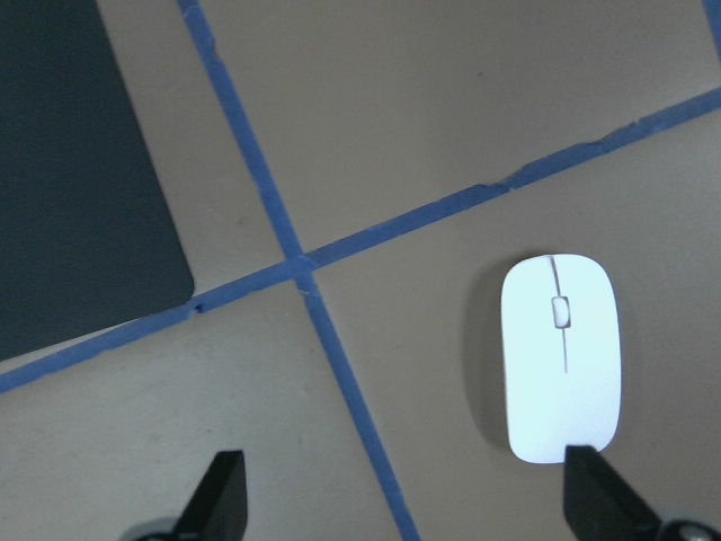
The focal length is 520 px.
distance camera to the mouse @ column 560, row 356 (mm): 257
point column 442, row 148 distance to camera (mm): 264
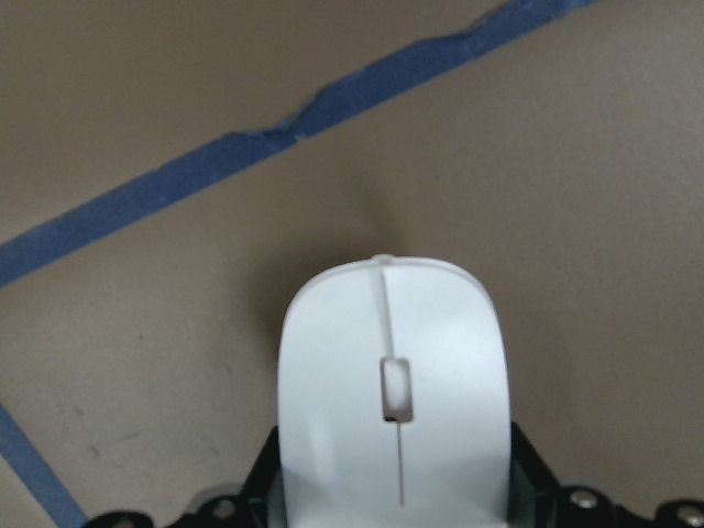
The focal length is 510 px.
distance camera to the mouse @ column 395, row 385 (mm): 134
point column 389, row 172 distance to camera (mm): 138
